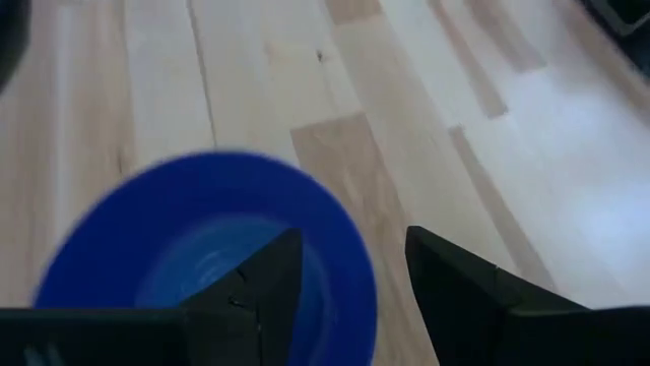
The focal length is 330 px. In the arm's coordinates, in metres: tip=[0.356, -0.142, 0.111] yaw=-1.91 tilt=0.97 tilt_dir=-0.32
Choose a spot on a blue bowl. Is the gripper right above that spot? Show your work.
Blue bowl: pixel (173, 230)
Going straight down, the gripper lands at: (355, 267)
Error right in the picture ≈ -0.083 m
Error up in the picture ≈ 0.024 m
Picture right, in the arm's axes = (cos(yaw), sin(yaw)) = (cos(-1.91), sin(-1.91)) = (-0.333, -0.943)
Picture up, in the arm's axes = (-sin(yaw), cos(yaw)) = (0.943, -0.333)
Move = error right · picture right + error up · picture up = -0.083 · (-0.333, -0.943) + 0.024 · (0.943, -0.333) = (0.050, 0.070) m
Goal = tip + move = (0.356, -0.142) + (0.050, 0.070) = (0.406, -0.072) m
Length of the move = √(0.050² + 0.070²) = 0.086 m
Lined up (within 0.02 m)? 0.086 ≥ 0.02, so no
